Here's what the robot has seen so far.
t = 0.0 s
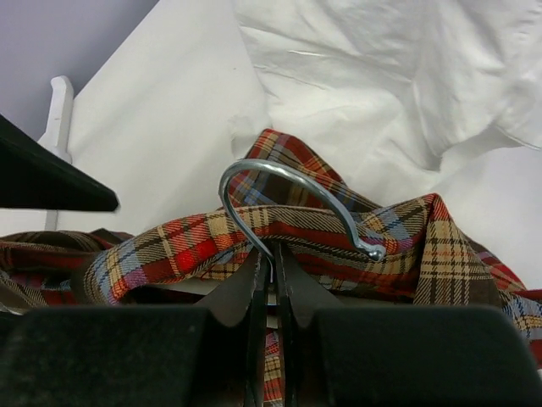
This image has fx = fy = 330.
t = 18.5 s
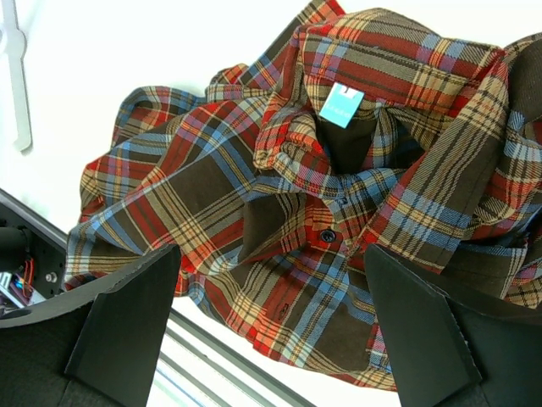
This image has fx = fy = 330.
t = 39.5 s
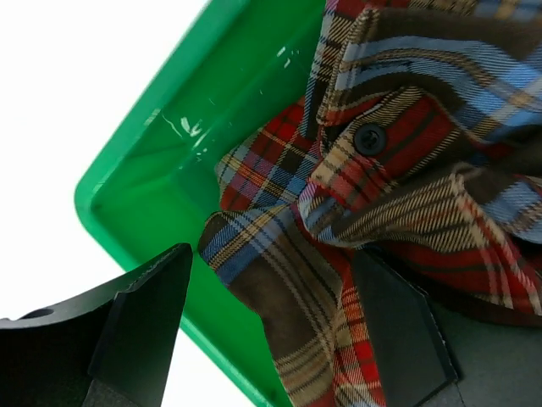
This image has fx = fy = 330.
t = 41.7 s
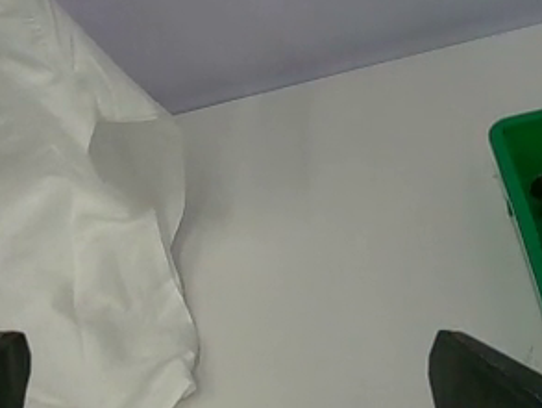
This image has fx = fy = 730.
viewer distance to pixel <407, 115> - 29 inches
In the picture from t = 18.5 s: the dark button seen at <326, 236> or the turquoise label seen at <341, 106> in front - the turquoise label
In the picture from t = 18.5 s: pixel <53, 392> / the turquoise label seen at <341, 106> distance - 8 inches
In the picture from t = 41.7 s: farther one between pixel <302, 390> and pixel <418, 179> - pixel <418, 179>
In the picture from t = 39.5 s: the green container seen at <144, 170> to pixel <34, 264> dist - 7 inches
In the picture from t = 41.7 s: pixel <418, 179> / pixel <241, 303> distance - 8 inches
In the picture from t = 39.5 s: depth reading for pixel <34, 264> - 11 inches
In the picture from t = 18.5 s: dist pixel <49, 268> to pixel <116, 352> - 17 inches
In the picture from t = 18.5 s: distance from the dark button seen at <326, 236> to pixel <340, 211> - 2 inches
